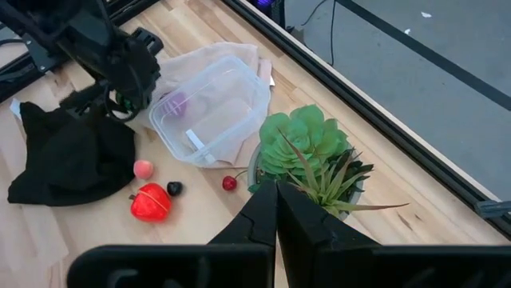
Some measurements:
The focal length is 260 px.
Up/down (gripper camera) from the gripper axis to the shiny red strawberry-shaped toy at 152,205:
down
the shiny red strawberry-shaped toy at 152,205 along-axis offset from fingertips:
24 cm
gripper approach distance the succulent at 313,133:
17 cm
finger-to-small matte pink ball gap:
38 cm
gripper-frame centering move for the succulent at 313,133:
5 cm right, 3 cm down
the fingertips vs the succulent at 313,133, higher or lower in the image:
lower
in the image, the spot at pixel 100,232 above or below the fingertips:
below
